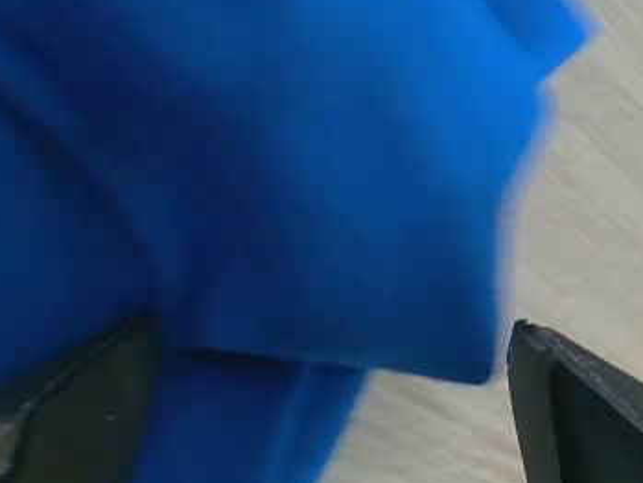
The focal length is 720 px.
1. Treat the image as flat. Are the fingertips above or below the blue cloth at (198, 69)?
Below.
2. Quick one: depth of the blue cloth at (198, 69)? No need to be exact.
Approximately 13 cm.
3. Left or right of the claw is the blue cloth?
Left.
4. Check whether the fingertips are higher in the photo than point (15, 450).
Yes.
